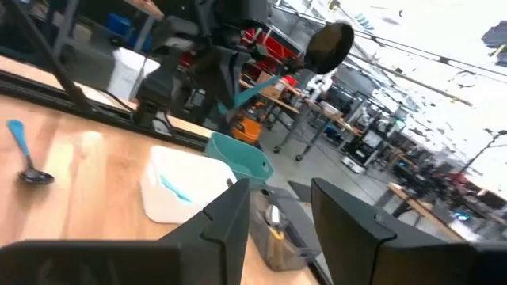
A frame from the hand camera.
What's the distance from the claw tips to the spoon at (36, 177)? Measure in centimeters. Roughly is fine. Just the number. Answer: 45
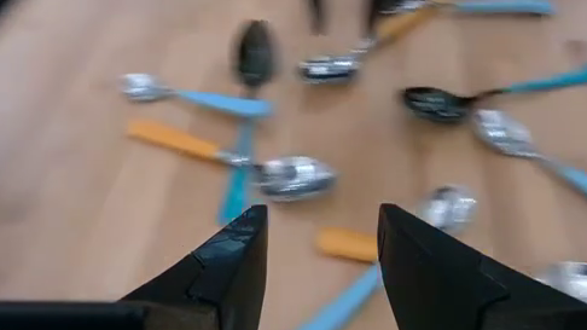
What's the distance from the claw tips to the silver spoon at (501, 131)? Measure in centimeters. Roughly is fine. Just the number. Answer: 24
